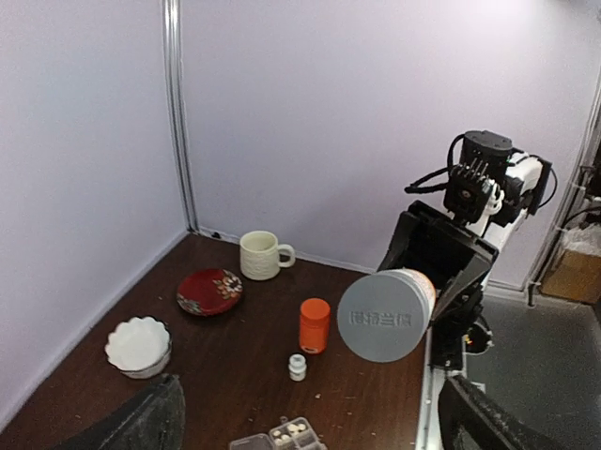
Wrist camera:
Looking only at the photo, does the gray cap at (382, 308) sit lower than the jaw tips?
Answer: no
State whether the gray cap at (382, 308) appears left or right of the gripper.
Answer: right
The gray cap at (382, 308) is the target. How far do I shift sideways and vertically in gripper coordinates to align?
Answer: right: 0.039 m, down: 0.020 m
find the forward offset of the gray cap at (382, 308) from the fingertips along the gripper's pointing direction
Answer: 0.074 m
